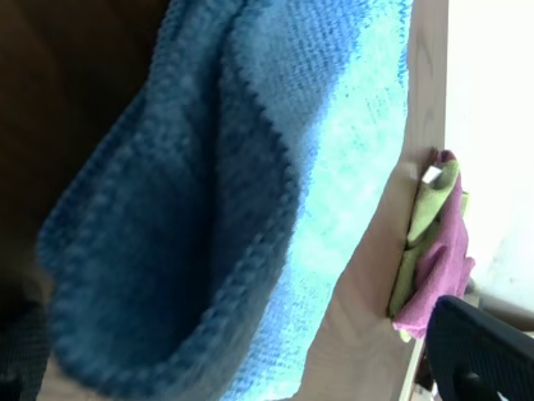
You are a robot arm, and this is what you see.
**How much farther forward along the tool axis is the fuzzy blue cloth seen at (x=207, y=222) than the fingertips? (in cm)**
About 0.6 cm

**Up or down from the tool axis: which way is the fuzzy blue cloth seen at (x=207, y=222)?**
Up

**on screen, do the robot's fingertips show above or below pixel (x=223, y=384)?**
Above

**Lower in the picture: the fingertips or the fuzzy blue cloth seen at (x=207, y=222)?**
The fingertips

